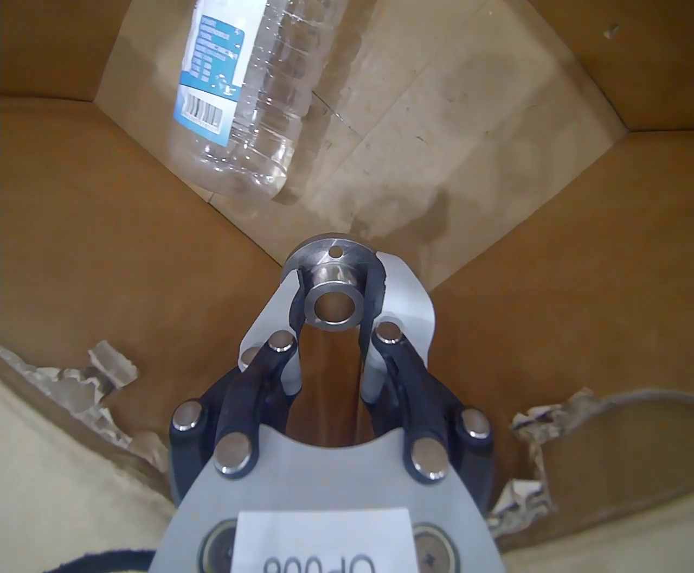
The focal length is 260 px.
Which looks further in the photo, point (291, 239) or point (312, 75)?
point (291, 239)

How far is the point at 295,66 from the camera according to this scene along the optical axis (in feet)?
0.50

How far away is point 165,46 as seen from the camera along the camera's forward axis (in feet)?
0.53

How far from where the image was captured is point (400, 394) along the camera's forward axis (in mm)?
72

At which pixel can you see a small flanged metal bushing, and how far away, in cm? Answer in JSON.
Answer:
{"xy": [331, 287], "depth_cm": 12.2}

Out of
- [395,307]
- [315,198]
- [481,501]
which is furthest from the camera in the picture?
[315,198]

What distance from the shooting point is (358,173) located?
172 millimetres

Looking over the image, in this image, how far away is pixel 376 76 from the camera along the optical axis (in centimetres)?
14.7

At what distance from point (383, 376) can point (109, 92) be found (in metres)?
0.27

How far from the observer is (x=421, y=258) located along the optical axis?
189 mm

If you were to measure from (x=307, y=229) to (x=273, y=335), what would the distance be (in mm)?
121

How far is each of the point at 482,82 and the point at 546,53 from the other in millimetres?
36

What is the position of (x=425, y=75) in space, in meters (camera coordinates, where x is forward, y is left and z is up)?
(0.143, -0.050, 0.114)

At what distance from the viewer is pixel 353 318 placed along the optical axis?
130 mm

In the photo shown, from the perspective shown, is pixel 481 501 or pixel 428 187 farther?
pixel 428 187

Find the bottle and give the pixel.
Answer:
(244, 103)

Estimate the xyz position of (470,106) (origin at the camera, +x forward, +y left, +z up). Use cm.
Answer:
(14.6, -7.6, 9.8)

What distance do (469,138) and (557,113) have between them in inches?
1.98

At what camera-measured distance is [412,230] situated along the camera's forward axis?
18.2 centimetres
